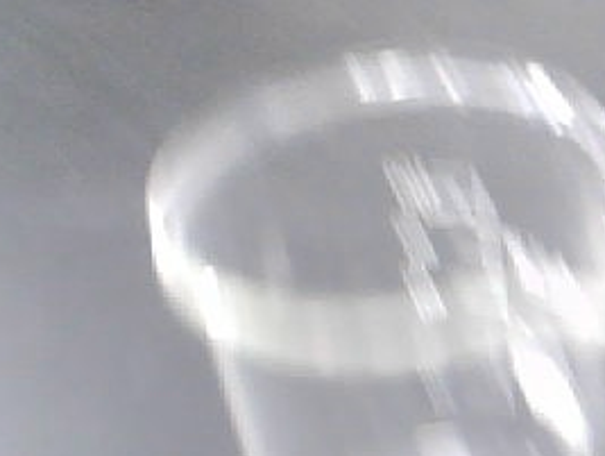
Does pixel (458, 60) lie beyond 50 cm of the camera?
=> no
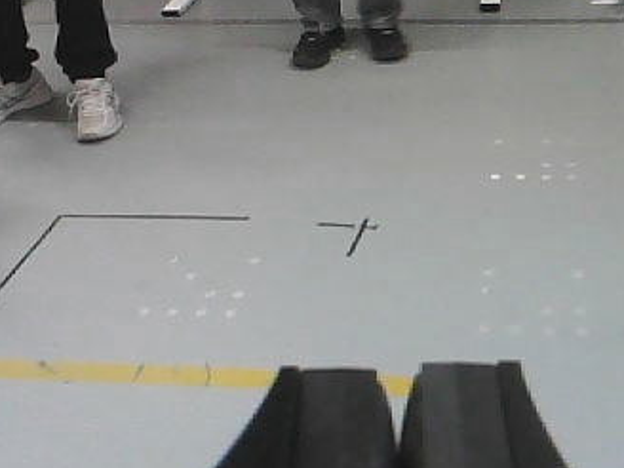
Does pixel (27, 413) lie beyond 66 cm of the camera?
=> yes
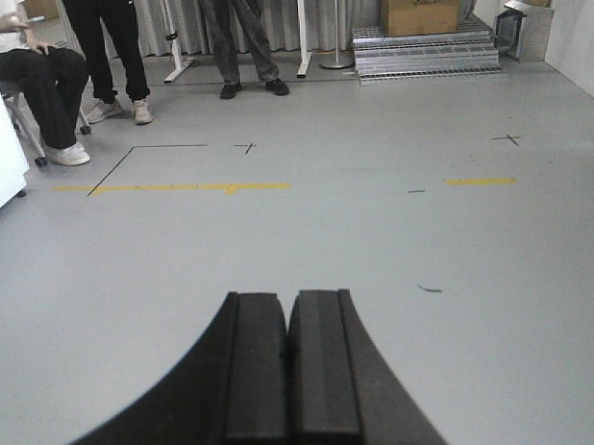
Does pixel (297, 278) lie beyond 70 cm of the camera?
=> yes
